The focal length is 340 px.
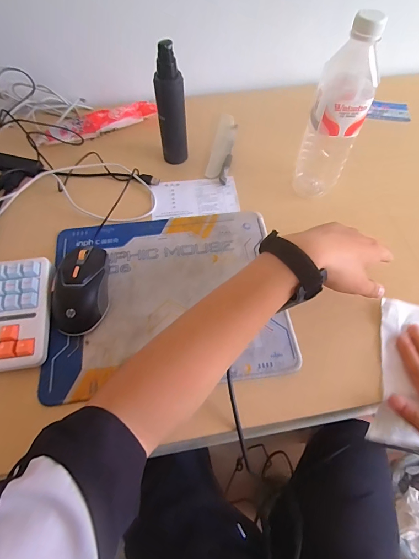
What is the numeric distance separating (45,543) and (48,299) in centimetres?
25.9

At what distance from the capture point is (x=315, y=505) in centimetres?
48.8

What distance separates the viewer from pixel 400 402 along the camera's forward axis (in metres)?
0.348

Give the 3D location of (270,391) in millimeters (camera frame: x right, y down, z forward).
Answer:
(75, 136, 409)

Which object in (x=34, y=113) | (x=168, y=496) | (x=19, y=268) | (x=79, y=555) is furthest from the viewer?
(x=34, y=113)

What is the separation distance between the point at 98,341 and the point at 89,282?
72 millimetres

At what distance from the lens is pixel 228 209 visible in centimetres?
51.3

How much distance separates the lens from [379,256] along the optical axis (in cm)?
36.2

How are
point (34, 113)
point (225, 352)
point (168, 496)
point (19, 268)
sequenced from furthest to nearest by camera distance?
point (34, 113), point (168, 496), point (19, 268), point (225, 352)

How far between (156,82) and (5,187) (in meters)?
0.293

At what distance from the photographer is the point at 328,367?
1.363ft

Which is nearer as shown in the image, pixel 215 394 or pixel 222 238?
pixel 215 394

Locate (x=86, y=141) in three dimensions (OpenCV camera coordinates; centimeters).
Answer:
(-21.6, -24.1, 59.0)

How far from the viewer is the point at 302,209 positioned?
0.509 metres

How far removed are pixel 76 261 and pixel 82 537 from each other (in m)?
0.285

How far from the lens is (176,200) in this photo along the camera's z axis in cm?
52.2

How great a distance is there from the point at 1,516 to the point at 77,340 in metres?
0.205

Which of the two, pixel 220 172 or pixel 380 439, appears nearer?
pixel 380 439

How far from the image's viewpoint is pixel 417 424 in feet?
1.118

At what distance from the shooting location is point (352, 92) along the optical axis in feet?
1.280

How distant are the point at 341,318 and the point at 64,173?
0.470 meters

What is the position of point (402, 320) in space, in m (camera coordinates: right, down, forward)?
(0.237, 0.050, 0.412)
